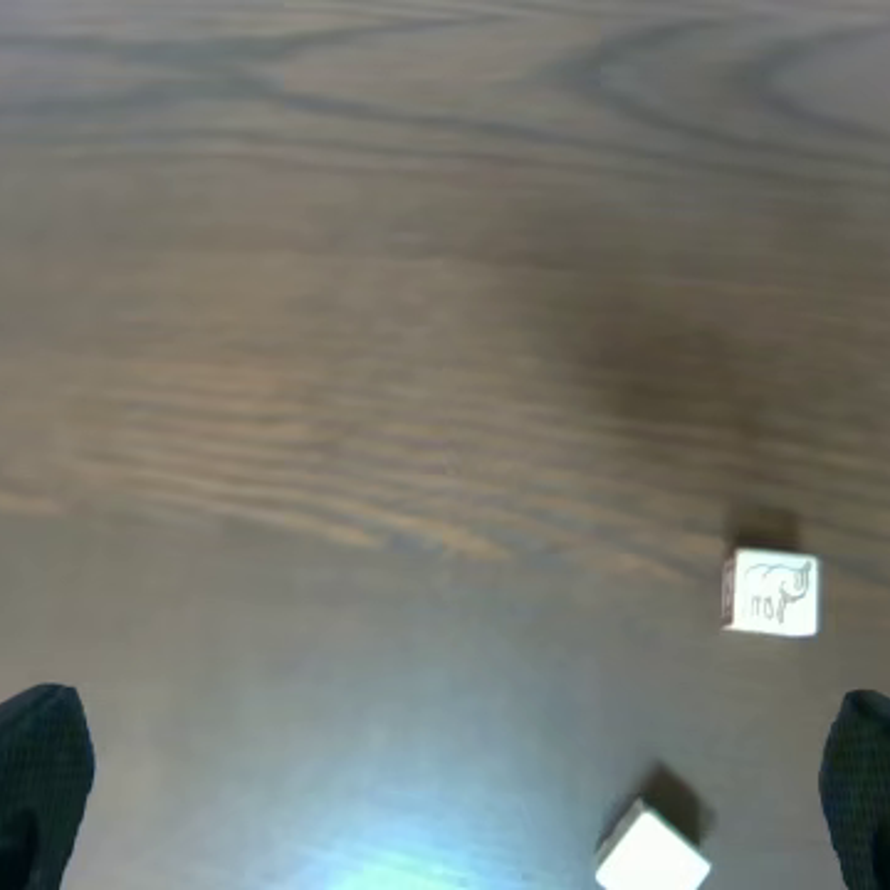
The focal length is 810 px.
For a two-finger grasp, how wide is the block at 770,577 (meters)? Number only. 0.035
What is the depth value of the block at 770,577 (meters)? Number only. 0.309
